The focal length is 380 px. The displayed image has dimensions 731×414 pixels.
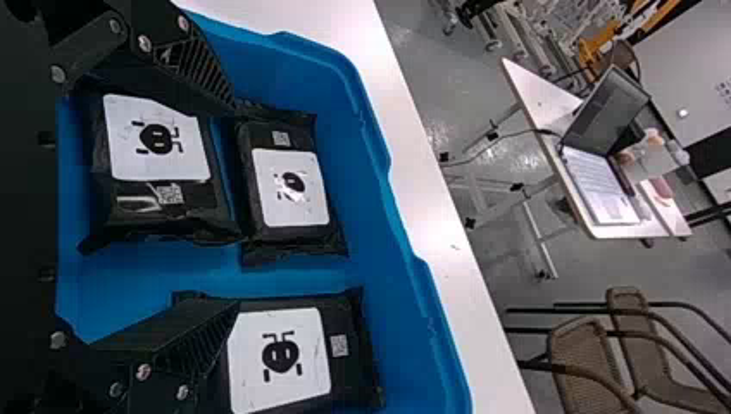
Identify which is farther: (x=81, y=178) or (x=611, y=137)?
(x=611, y=137)

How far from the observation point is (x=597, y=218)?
0.968 meters

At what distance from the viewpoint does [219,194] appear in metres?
0.258

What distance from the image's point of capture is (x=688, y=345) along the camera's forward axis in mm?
1220

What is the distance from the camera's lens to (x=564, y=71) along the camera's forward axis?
452.8 cm

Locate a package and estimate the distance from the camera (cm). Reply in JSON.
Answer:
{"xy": [156, 163], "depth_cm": 24.0}

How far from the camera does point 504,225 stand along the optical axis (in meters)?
2.140

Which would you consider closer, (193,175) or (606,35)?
(193,175)

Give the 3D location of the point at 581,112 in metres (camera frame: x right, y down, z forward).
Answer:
(0.561, -0.246, 0.991)

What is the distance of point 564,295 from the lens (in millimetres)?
2201

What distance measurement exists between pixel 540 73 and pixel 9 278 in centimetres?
457.6

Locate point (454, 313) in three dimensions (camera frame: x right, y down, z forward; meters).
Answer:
(0.089, 0.116, 0.401)

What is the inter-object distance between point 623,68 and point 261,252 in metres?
4.718

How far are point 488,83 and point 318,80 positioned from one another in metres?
2.948

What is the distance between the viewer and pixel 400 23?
2497mm

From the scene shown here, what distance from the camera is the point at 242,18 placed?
0.404 metres

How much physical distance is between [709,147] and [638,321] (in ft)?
28.544

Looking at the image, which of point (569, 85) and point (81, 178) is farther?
point (569, 85)
